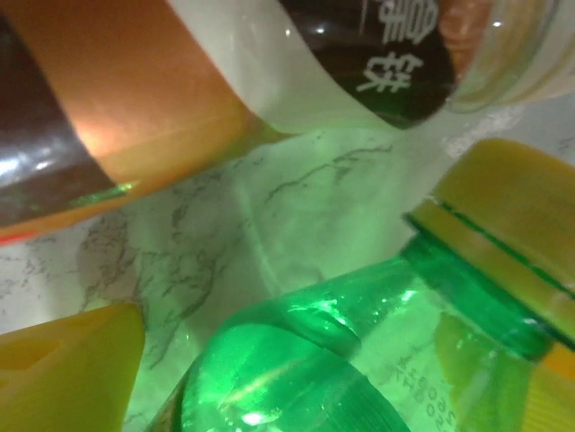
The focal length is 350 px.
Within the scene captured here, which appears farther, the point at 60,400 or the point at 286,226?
the point at 286,226

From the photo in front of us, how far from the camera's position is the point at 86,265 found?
0.286ft

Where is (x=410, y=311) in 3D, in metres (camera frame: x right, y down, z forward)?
(0.031, 0.024, 0.087)

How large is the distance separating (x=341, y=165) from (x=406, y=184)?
1.6cm

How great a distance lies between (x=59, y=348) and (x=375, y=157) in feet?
0.251

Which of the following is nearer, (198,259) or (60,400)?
(60,400)

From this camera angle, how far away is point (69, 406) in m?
0.066

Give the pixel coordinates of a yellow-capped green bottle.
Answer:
(359, 360)

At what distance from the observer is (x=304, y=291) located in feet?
0.286

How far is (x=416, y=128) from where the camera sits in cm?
7.8

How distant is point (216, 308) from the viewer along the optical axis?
92mm

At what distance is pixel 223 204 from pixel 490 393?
69 millimetres

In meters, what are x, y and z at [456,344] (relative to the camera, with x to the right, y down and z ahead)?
(0.041, 0.031, 0.084)

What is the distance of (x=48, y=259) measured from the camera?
86mm

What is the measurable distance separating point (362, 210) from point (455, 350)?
0.135 feet

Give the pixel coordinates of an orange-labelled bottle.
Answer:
(135, 99)

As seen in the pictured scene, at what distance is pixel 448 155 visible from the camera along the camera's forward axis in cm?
8.0

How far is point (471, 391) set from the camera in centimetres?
7.8
